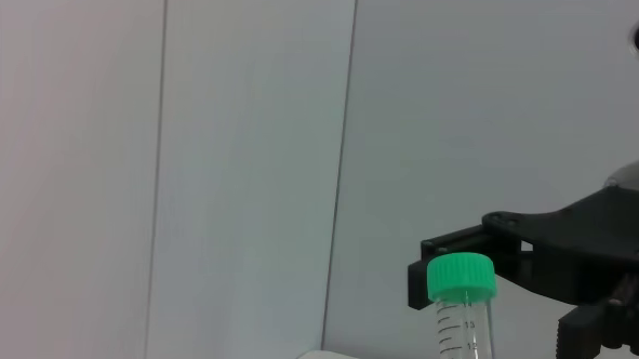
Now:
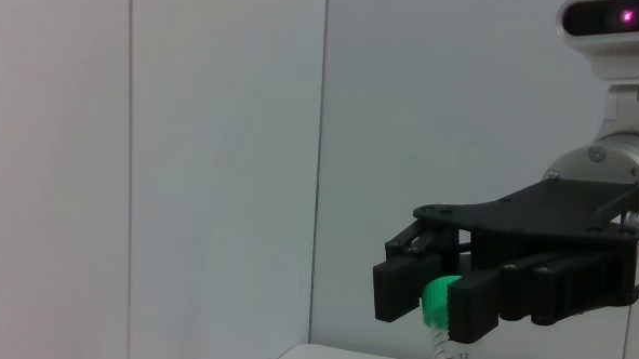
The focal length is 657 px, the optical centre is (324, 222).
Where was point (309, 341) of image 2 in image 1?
[322, 347]
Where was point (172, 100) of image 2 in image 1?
[205, 99]
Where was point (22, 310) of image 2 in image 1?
[50, 298]
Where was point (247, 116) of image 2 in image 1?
[274, 119]
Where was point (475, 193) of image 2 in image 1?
[496, 207]
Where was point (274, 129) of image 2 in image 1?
[299, 133]
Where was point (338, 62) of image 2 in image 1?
[366, 70]
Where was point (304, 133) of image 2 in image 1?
[328, 139]
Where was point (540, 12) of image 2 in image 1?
[570, 30]
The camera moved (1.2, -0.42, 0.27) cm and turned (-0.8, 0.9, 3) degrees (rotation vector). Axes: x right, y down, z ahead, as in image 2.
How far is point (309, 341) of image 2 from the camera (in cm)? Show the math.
In image 1: (322, 347)
Lens distortion: small
With the camera's turn undone = (322, 347) rotated by (0.8, -0.9, -3) degrees = (318, 338)
Parallax in x = 318 - 309 = 9 px, too small to triangulate
Depth by eye ≈ 91.1 cm
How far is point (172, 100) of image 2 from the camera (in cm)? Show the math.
In image 1: (205, 99)
Lens distortion: small
With the camera's turn undone = (205, 99) rotated by (0.8, -0.9, -3) degrees = (187, 96)
Parallax in x = 187 - 172 = 15 px
Pixels from centre = 187 - 324 = -137 px
Depth = (focal length * move right - pixels from centre * move ahead) / parallax = (657 * 1.2 - (-137) * 0.27) / 15 = (788.4 - (-36.99)) / 15 = 825.39 / 15 = 55.0 cm
